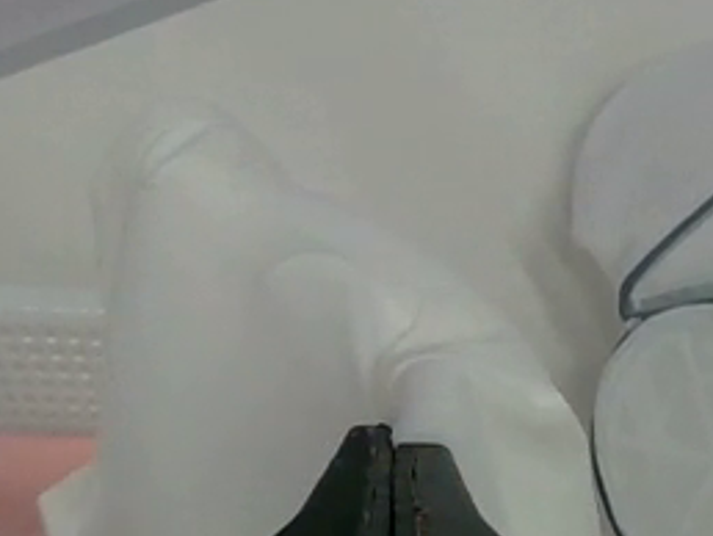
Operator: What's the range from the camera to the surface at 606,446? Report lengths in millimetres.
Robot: 535mm
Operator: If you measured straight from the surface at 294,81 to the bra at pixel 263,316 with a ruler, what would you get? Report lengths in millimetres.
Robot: 505mm
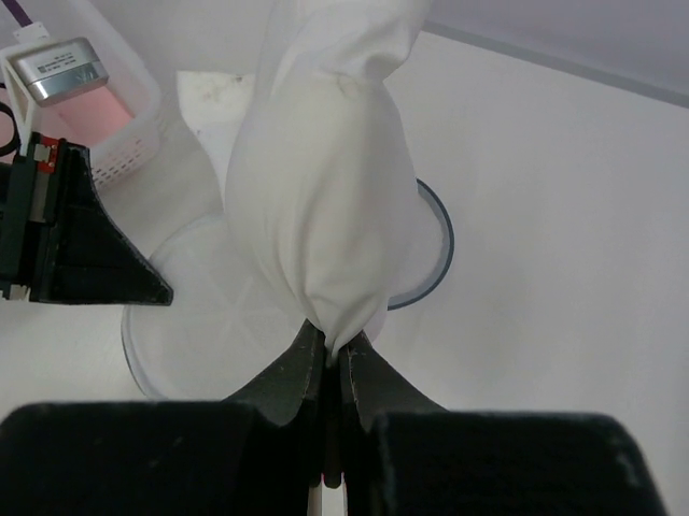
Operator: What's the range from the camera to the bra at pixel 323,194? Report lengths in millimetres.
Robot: 106mm
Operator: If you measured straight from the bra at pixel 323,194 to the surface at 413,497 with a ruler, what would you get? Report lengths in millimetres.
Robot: 84mm
